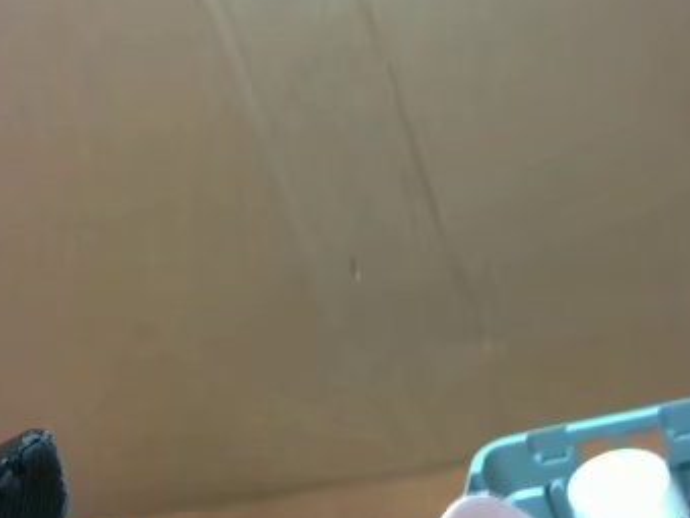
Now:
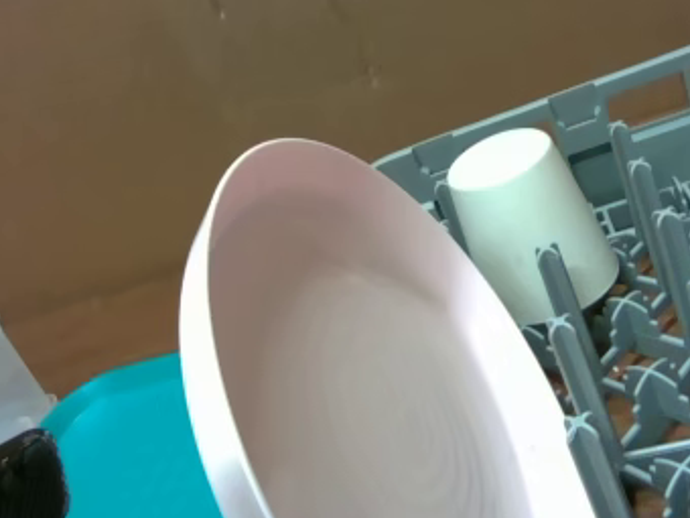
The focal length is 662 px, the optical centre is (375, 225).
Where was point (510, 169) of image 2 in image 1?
[631, 499]
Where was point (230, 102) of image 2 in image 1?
[352, 348]
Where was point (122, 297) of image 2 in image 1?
[221, 515]
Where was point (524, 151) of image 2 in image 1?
[644, 480]
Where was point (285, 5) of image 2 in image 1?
[413, 273]
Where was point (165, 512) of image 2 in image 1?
out of view
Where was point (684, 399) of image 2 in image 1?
out of view
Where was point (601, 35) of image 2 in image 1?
out of view
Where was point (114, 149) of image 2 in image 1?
[241, 375]
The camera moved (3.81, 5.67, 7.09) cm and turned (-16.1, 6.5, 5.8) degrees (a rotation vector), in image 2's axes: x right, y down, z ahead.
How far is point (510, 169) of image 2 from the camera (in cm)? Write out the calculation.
Same point in image 1: (631, 499)
Lens distortion: small
Without the rotation = (631, 499) rotated by (16.1, -6.5, -5.8) degrees = (549, 273)
Shift in y = 273 − 169 = 104 px
Pixels from centre = 273 − 225 = 48 px
Depth = (focal length × move down − pixels from centre × move ahead) / shift = (662 × 5.67 − 48 × 7.09) / 104 = (3753.54 − 340.32) / 104 = 3413.22 / 104 = 32.8 cm
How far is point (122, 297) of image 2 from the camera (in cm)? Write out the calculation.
Same point in image 1: (221, 515)
Lens distortion: small
Without the rotation = (221, 515) rotated by (16.1, -6.5, -5.8) degrees = (175, 335)
Shift in x = 175 − 122 = 53 px
Pixels from centre = 175 − 375 = -200 px
Depth = (focal length × move right − pixels from centre × move ahead) / shift = (662 × 3.81 − (-200) × 7.09) / 53 = (2522.22 − (-1418)) / 53 = 3940.22 / 53 = 74.3 cm
